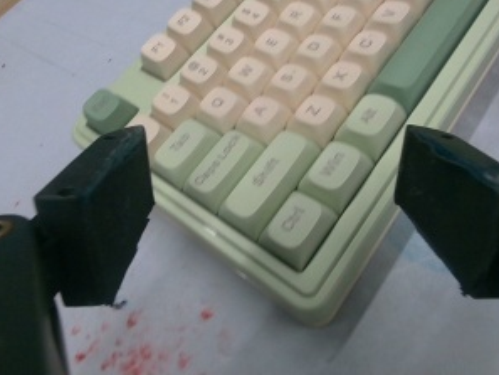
Counting pixel rows from the top of the image, which of the green key located at (108, 110) or the Ctrl key located at (298, 227) has the higher row index?
the Ctrl key

If a robot that mixes up left and right were told to grab the one on the right in this view, which of the green key located at (108, 110) or the space bar would it grab?
the green key

Taking error as where the robot ended minus where it should be, in image x increasing rightward: if it should be at the space bar but ended at the Ctrl key located at (298, 227), is the error negative or positive?
negative

Sweeping the Ctrl key located at (298, 227) farther from the green key located at (108, 110): fingers go on which side of the Ctrl key located at (298, 227), left or right, in the camera view?
left

